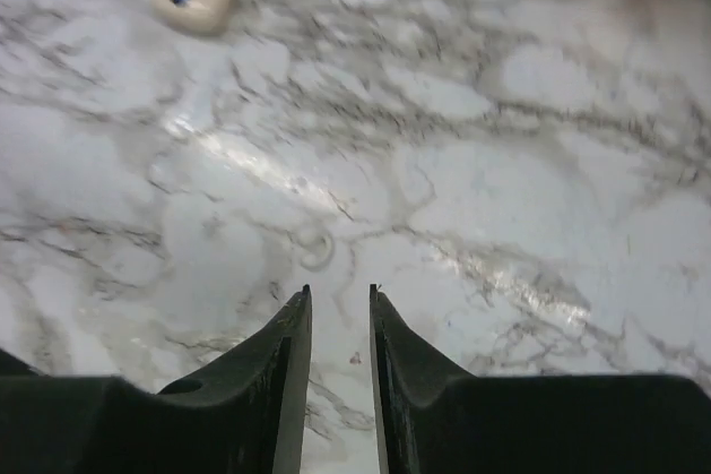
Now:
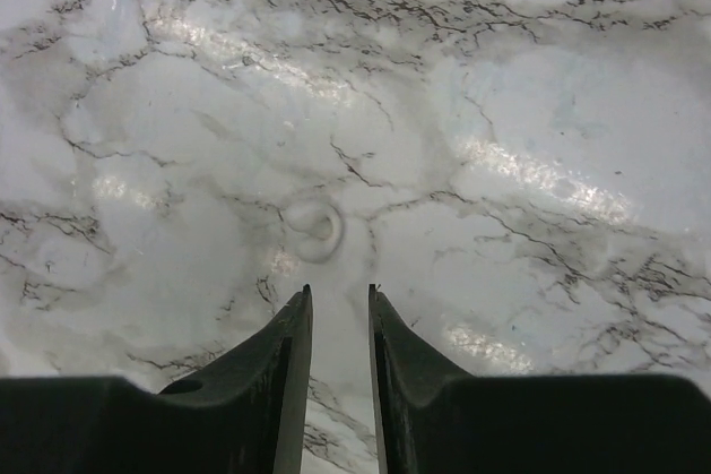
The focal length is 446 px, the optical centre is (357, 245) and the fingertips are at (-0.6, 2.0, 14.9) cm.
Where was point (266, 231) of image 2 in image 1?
[280, 248]
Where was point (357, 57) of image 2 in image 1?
[349, 140]
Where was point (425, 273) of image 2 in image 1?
[388, 281]
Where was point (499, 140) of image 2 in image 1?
[437, 195]
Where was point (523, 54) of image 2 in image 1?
[452, 145]
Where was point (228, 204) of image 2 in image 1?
[256, 228]
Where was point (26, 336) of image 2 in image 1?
[89, 320]
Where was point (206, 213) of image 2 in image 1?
[239, 234]
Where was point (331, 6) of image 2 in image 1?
[335, 110]
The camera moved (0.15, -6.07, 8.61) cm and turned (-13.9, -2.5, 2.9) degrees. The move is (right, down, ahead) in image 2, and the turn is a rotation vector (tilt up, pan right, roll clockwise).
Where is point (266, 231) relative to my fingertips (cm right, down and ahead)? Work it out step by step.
Match in image 1: (280, 248)
Lens distortion: small
Without the rotation = (280, 248) rotated by (13.9, 2.5, -2.9) degrees = (296, 142)
Disparity in y = 142 − 231 = -89 px
Pixels from centre = 142 − 245 = -103 px
Depth = (focal length × move down − pixels from centre × move ahead) ÷ disparity = (446 × (-6.07) − (-103) × 8.61) ÷ (-89) = (-2707.22 − (-886.83)) ÷ (-89) = -1820.39 ÷ (-89) = 20.5 cm
Right of the camera = (x − centre x) × depth ÷ focal length = (266 − 357) × 20.5 ÷ 446 = -4.2 cm
Down from the camera = (y − centre y) × depth ÷ focal length = (231 − 245) × 20.5 ÷ 446 = -0.6 cm
From the fingertips = (right, down, depth) − fingertips = (-4.2, -0.6, 20.5) − (-0.6, 2.0, 14.9) = (-3.6, -2.6, 5.6) cm
Is that point where the fingertips would close? no
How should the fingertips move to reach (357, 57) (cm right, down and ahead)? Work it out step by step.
Match in image 1: (349, 140)
Lens distortion: small
Without the rotation = (349, 140) rotated by (13.9, 2.5, -2.9) degrees = (360, 16)
Disparity in y = 16 − 57 = -41 px
Pixels from centre = 16 − 245 = -229 px
Depth = (focal length × move down − pixels from centre × move ahead) ÷ disparity = (446 × (-6.07) − (-229) × 8.61) ÷ (-41) = (-2707.22 − (-1971.69)) ÷ (-41) = -735.53 ÷ (-41) = 17.9 cm
Right of the camera = (x − centre x) × depth ÷ focal length = (357 − 357) × 17.9 ÷ 446 = 0.0 cm
Down from the camera = (y − centre y) × depth ÷ focal length = (57 − 245) × 17.9 ÷ 446 = -7.5 cm
From the fingertips = (right, down, depth) − fingertips = (0.0, -7.5, 17.9) − (-0.6, 2.0, 14.9) = (0.6, -9.5, 3.0) cm
Is that point where the fingertips would close? no
